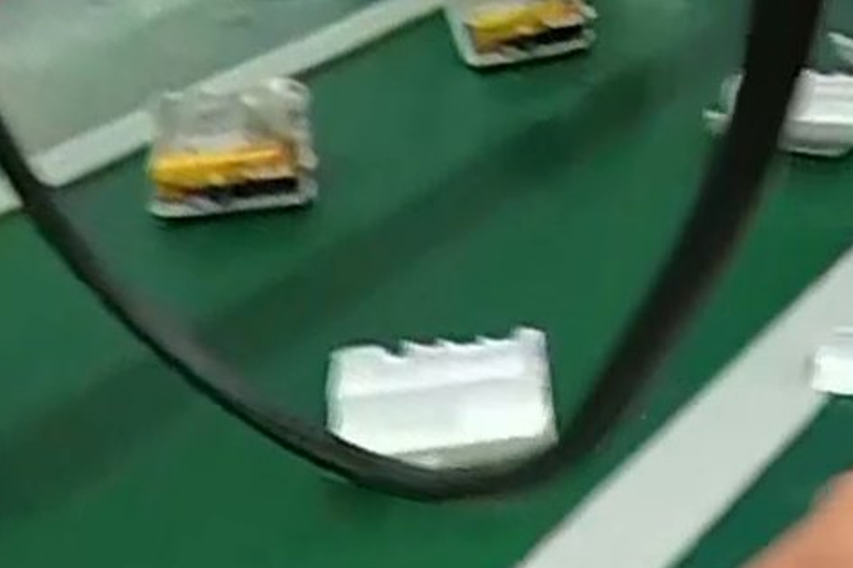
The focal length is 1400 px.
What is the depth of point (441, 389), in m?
0.516
